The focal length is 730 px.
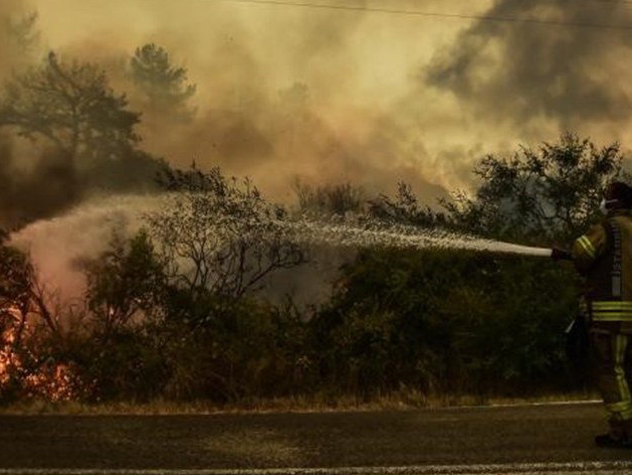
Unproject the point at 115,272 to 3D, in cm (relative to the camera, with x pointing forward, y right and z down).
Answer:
(1033, -288, 50)

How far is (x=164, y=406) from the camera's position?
27.0 ft

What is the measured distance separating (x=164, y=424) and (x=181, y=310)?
4077mm

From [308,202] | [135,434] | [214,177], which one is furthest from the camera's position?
[308,202]

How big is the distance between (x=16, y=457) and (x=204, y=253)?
261 inches

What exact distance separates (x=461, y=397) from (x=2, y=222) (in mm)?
8941

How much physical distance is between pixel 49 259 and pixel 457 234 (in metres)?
6.58

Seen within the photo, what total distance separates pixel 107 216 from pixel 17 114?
408 inches

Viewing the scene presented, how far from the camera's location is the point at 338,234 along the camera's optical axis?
11645mm

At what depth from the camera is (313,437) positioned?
565cm

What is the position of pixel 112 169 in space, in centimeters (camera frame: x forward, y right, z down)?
(2189, -617, -204)

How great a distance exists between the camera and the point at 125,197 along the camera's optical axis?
45.5 ft

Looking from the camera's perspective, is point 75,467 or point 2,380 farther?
point 2,380

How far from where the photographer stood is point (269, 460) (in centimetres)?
481

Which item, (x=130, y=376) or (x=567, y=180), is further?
(x=567, y=180)

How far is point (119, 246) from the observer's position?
10.8 metres

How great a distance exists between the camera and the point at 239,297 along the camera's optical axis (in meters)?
10.8

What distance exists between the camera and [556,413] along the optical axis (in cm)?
683

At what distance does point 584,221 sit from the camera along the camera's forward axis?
504 inches

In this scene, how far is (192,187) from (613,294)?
824 centimetres

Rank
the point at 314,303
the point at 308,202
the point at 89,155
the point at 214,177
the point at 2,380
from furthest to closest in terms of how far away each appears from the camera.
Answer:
the point at 89,155 > the point at 308,202 > the point at 214,177 > the point at 314,303 > the point at 2,380

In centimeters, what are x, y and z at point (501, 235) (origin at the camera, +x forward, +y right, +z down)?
(1199, 304, -2)
